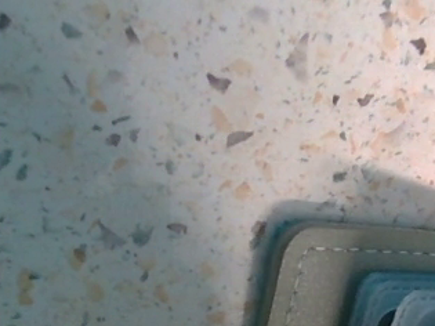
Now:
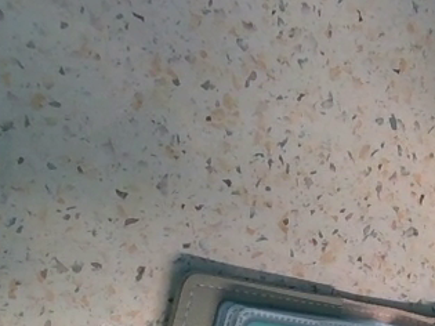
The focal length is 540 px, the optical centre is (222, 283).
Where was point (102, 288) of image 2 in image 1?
[191, 268]
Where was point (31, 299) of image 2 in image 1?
[61, 301]
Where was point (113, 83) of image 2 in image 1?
out of view
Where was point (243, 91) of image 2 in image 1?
out of view
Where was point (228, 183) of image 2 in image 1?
[420, 46]
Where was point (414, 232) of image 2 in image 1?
out of view
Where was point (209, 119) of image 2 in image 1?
out of view
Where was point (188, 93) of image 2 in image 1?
out of view
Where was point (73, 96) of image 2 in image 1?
out of view
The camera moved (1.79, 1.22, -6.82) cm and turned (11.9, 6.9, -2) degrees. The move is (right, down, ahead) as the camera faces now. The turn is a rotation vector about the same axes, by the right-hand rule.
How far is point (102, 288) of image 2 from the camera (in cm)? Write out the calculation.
Match in image 1: (191, 268)
Lens distortion: small
Corrected for the turn = (191, 268) rotated by (-11.9, -6.9, 2) degrees = (122, 380)
Parallax in y = 380 - 288 = 92 px
Pixels from centre = 380 - 283 = 97 px
Depth = (focal length · move down - pixels from centre · move ahead) / parallax = (540 · 1.22 - 97 · (-6.82)) / 92 = (658.8 - (-661.54)) / 92 = 1320.34 / 92 = 14.4 cm
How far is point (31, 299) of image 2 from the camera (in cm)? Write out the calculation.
Match in image 1: (61, 301)
Lens distortion: small
Corrected for the turn = (61, 301) rotated by (-11.9, -6.9, 2) degrees = (-22, 412)
Parallax in y = 412 - 299 = 113 px
Pixels from centre = 412 - 283 = 129 px
Depth = (focal length · move down - pixels from centre · move ahead) / parallax = (540 · 1.22 - 129 · (-6.82)) / 113 = (658.8 - (-879.78)) / 113 = 1538.58 / 113 = 13.6 cm
